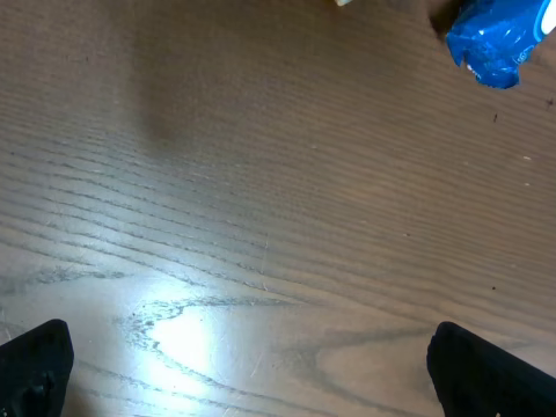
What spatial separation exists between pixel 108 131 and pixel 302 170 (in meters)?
0.110

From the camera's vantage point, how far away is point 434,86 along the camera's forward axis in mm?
230

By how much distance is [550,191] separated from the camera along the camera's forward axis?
0.272 metres

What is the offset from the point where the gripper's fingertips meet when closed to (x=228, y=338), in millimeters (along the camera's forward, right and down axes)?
(146, -23, 50)

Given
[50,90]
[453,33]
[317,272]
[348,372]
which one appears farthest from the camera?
[348,372]

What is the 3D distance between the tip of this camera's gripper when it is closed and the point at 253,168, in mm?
134

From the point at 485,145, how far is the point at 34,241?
278 mm

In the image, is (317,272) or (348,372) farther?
(348,372)

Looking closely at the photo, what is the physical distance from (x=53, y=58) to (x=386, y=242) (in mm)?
218

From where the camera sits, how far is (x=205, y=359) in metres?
0.241

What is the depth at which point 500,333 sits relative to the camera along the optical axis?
296mm

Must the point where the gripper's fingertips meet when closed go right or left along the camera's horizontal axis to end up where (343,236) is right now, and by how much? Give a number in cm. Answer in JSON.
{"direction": "right", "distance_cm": 4.9}

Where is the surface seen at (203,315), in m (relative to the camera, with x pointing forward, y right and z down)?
(0.232, -0.047, 0.067)

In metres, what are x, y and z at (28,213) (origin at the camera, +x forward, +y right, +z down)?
(0.191, -0.134, 0.003)

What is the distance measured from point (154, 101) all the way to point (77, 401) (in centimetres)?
19.2

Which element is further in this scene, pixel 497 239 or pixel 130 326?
pixel 497 239

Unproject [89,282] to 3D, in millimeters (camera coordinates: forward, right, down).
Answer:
(209, -109, 43)

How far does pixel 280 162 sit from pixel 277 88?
4.1 centimetres

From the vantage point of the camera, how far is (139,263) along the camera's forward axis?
0.701ft

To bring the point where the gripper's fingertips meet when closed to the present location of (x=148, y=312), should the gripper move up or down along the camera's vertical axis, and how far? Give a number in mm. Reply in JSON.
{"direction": "down", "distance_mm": 29}

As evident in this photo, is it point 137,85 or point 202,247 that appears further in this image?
point 202,247

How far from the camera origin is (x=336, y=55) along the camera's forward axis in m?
0.211

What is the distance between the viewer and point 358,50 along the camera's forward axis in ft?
0.700

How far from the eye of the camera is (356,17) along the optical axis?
0.208 m

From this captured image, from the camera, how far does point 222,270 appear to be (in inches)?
8.96

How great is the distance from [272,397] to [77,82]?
232 millimetres

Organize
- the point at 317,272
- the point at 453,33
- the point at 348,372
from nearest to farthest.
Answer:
the point at 453,33 < the point at 317,272 < the point at 348,372
